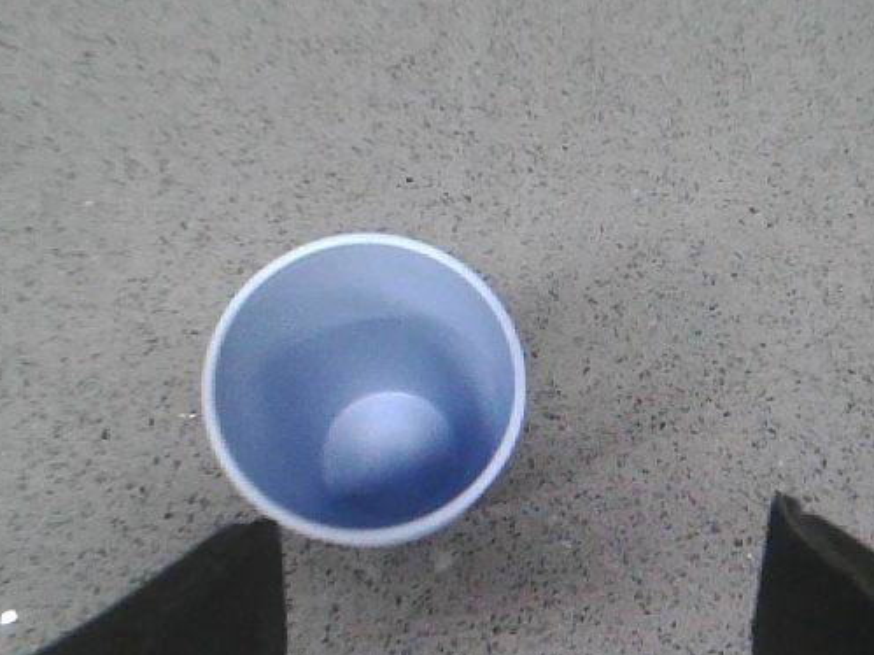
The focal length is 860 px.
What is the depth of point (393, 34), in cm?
36.3
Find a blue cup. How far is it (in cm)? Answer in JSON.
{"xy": [368, 389], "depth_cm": 31.1}
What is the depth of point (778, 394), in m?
0.332
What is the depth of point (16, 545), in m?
0.292
